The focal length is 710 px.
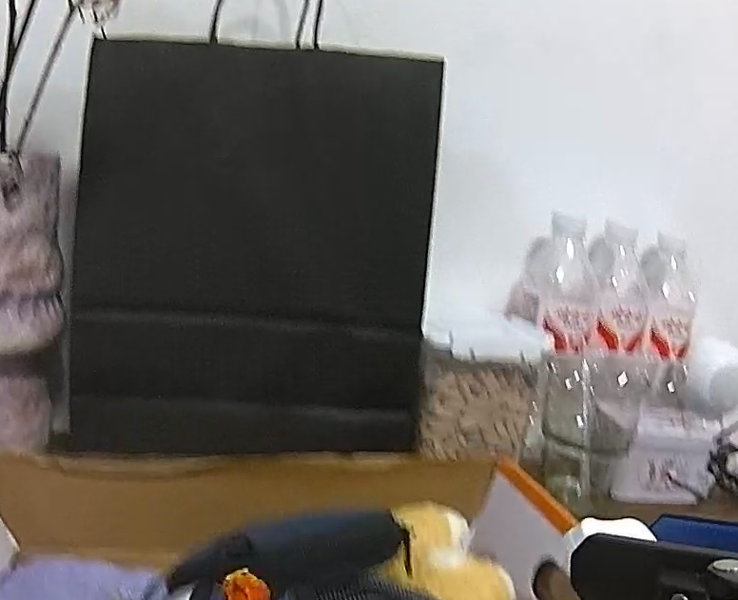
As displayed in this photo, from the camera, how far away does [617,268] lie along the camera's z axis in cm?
64.9

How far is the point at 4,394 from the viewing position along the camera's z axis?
48.3cm

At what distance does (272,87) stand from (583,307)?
0.33 meters

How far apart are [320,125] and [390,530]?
0.990ft

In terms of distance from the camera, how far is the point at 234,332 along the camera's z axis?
506 mm

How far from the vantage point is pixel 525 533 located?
15.42 inches

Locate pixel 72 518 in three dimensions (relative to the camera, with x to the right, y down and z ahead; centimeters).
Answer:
(-17.1, 12.5, 37.3)

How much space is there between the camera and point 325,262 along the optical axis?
0.51 m

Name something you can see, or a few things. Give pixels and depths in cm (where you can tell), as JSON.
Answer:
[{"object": "yellow plush", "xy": [462, 565], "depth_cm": 32.7}, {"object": "purple cloth", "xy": [44, 598]}]

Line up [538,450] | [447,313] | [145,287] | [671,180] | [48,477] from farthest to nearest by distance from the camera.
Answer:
[671,180]
[447,313]
[538,450]
[145,287]
[48,477]

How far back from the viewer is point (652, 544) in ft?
0.47

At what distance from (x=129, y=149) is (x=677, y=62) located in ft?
1.78

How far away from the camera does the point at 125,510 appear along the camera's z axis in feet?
1.25

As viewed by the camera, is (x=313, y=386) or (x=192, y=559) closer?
(x=192, y=559)

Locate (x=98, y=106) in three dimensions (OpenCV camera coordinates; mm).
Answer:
(-183, -142, 464)

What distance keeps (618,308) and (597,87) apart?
8.38 inches

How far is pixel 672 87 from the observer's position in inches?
26.27

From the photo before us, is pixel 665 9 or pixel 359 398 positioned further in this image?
pixel 665 9
